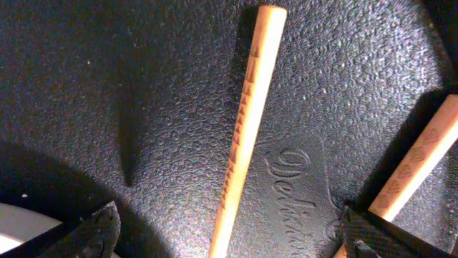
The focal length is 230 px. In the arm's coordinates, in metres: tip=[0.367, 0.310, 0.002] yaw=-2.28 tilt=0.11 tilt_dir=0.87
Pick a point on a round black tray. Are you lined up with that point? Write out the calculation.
Round black tray: pixel (107, 85)
Going straight down, the gripper lands at: (226, 213)
Gap right in the image ≈ -0.045 m
Gap up in the image ≈ 0.050 m
Image right, in the arm's axes = (cos(yaw), sin(yaw)) = (cos(-2.28), sin(-2.28)) = (-0.651, -0.759)
Image up, in the arm's axes = (-sin(yaw), cos(yaw)) = (0.759, -0.651)
Move = gap right × image right + gap up × image up = -0.045 × (-0.651, -0.759) + 0.050 × (0.759, -0.651) = (0.067, 0.002) m
New position = tip + move = (0.367, 0.310) + (0.067, 0.002) = (0.434, 0.312) m
Distance to move = √(0.067² + 0.002²) = 0.067 m
Lined up (within 0.02 m)? 0.067 ≥ 0.02, so no
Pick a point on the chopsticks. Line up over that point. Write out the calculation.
Chopsticks: pixel (246, 122)
Going straight down, the gripper lands at: (226, 213)
Gap right in the image ≈ 0.006 m
Gap up in the image ≈ 0.041 m
Image right, in the arm's axes = (cos(yaw), sin(yaw)) = (cos(-2.28), sin(-2.28)) = (-0.651, -0.759)
Image up, in the arm's axes = (-sin(yaw), cos(yaw)) = (0.759, -0.651)
Move = gap right × image right + gap up × image up = 0.006 × (-0.651, -0.759) + 0.041 × (0.759, -0.651) = (0.027, -0.031) m
New position = tip + move = (0.367, 0.310) + (0.027, -0.031) = (0.394, 0.279) m
Distance to move = √(0.027² + (-0.031)²) = 0.041 m
Lined up already (within 0.02 m)? 0.041 ≥ 0.02, so no
